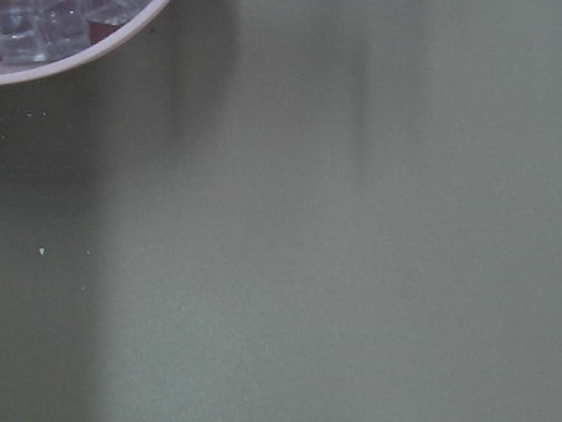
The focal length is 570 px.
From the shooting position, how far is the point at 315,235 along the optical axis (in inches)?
12.68

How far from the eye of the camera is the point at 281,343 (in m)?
0.327

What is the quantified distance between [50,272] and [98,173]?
0.061 metres

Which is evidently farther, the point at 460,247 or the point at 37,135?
the point at 460,247

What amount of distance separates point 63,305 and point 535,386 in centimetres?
27.3

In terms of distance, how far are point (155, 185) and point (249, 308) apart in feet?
0.284

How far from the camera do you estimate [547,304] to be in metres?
0.340

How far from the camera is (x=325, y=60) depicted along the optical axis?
1.023ft

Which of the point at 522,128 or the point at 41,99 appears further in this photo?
the point at 522,128

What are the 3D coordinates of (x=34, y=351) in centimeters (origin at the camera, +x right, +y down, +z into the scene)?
(-13.8, 7.9, 31.4)

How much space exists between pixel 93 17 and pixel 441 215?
0.209 metres

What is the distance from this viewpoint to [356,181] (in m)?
0.321

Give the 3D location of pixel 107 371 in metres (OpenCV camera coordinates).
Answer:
(-0.098, 0.090, 0.319)

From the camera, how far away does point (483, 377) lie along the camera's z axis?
34.1 cm

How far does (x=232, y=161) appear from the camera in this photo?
313 millimetres

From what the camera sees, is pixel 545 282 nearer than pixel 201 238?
No

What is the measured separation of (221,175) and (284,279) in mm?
68

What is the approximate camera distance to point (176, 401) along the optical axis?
0.325 meters

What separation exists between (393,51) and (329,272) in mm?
126

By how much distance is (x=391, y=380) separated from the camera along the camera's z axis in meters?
0.336

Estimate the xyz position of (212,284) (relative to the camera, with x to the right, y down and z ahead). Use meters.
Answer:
(-0.038, 0.041, 0.319)
